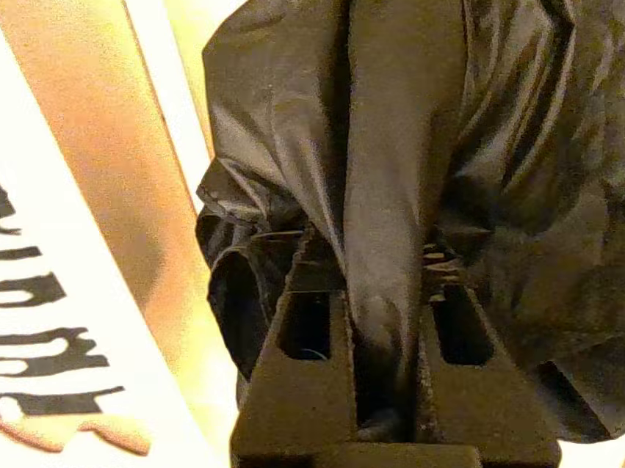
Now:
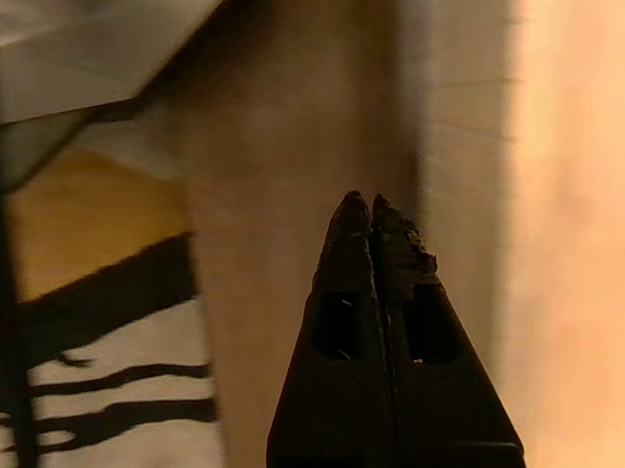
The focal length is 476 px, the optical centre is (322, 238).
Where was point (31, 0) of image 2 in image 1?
out of view
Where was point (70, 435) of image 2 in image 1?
[27, 296]
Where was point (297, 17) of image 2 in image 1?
out of view
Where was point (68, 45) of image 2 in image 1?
out of view
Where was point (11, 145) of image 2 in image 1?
out of view
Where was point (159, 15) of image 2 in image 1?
out of view
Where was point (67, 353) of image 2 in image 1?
out of view
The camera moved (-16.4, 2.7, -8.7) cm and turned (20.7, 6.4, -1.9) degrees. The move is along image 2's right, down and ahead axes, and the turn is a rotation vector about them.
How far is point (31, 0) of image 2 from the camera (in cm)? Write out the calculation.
In image 1: out of view, so can't triangulate
Depth by eye ~ 32.6 cm
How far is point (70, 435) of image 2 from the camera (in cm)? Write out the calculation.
In image 1: (27, 296)
Lens distortion: small
Corrected for the turn = (27, 296) rotated by (-20.7, -6.4, 1.9) degrees = (-102, 488)
Disparity in x = -102 - 70 = -172 px
Pixels from centre = -102 - 322 = -424 px
Depth = (focal length * move right - pixels from centre * move ahead) / disparity = (476 * (-16.4) - (-424) * (-8.7)) / (-172) = (-7806.4 - 3688.8) / (-172) = -11495.2 / (-172) = 66.8 cm
